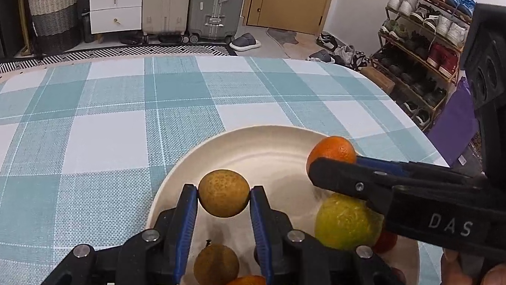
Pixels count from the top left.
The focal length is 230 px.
If someone at the camera is told to take the rightmost of the two, which do they pick, the small brown-yellow round fruit at pixel (224, 190) or the yellow-green fruit at pixel (345, 224)? -> the yellow-green fruit
Suppose the robot picks up the small brown-yellow round fruit at pixel (224, 190), then the yellow-green fruit at pixel (345, 224). Which way does its hand move between the picks, left or right? -> right
